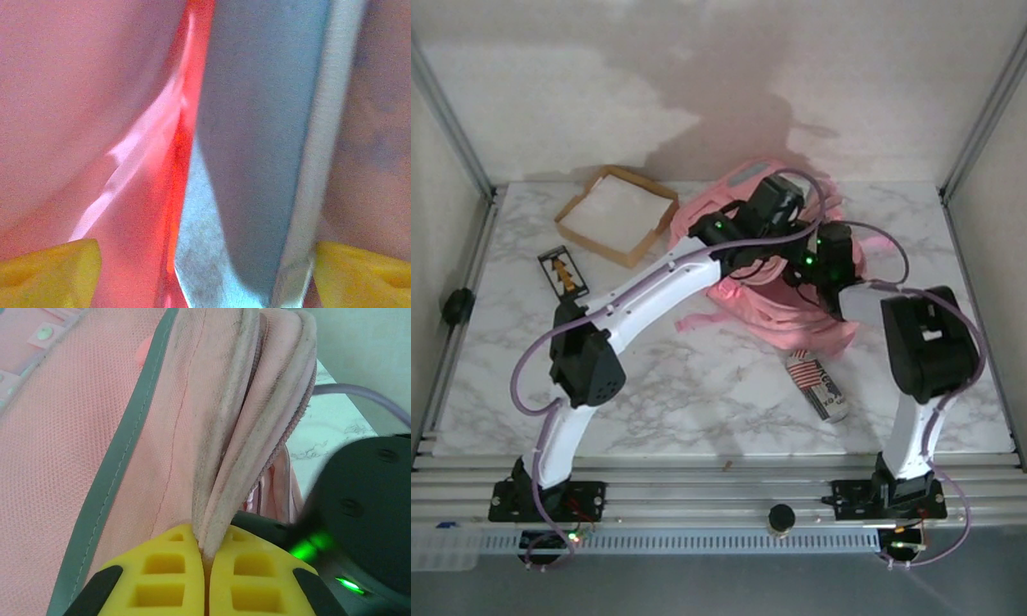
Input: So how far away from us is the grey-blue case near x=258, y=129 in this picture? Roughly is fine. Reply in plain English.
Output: Close to 4 inches.
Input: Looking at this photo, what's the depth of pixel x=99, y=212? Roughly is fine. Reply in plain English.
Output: The camera is 5 inches from pixel x=99, y=212.
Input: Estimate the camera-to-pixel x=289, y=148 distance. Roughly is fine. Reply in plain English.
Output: About 3 inches.
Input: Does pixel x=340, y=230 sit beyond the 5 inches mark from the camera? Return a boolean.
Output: false
